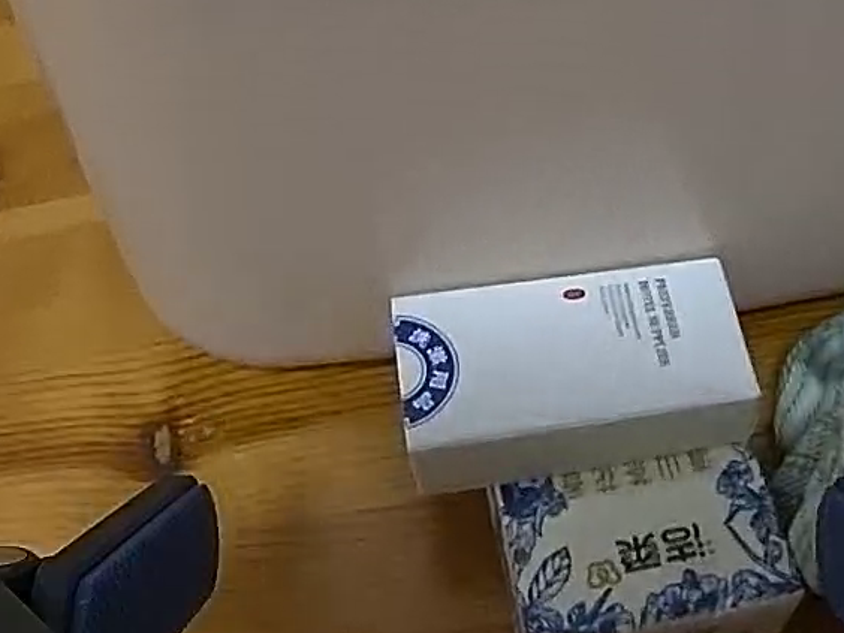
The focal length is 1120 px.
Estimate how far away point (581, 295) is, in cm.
19.5
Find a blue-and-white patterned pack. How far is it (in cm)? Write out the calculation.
Position in the image: (635, 566)
Edges: (512, 587), (784, 537)
Size in pixels = sqrt((784 - 512)^2 + (587 - 537)^2) = 277 px
Actual size: about 4.7 cm
Depth = focal length * actual size / size in pixels = 1120 * 4.7 / 277 = 19.0 cm
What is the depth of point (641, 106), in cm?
16.7
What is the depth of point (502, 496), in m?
0.188
